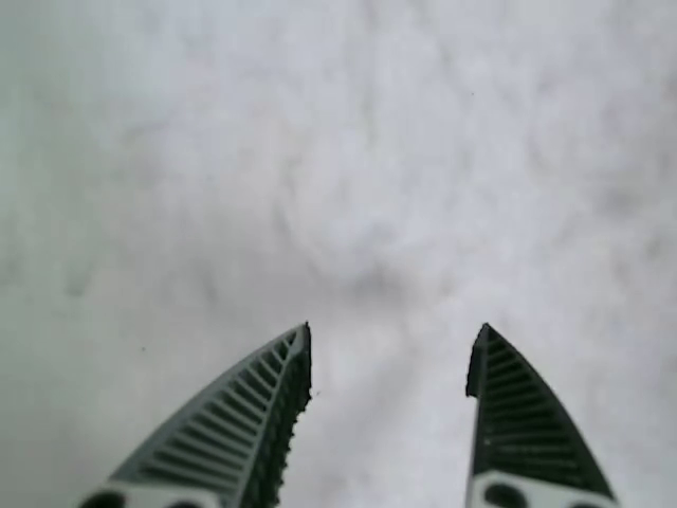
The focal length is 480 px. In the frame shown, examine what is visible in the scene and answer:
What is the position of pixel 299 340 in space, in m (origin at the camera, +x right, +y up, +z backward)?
(-0.007, -0.023, -0.119)

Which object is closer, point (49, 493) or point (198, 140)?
point (198, 140)

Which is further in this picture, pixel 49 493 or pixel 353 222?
pixel 49 493

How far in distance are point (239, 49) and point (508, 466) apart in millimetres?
108

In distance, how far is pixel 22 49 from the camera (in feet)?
0.405

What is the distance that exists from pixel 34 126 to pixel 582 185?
0.142 metres

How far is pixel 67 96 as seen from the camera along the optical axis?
0.125 metres

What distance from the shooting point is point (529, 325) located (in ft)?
0.426

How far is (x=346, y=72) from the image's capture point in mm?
120

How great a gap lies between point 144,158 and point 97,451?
0.292 ft

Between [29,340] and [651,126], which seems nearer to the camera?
[651,126]

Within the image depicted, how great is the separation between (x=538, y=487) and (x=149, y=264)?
105 mm

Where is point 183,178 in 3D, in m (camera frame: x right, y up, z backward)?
(-0.038, 0.019, -0.128)

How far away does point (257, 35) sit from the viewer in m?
0.119

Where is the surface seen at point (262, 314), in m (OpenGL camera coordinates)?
(-0.018, -0.018, -0.133)

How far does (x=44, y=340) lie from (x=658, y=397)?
0.567ft

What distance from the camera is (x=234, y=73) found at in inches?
4.78

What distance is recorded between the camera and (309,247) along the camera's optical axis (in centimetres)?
12.9

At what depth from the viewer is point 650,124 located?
0.384 feet

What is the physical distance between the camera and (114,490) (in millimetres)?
78
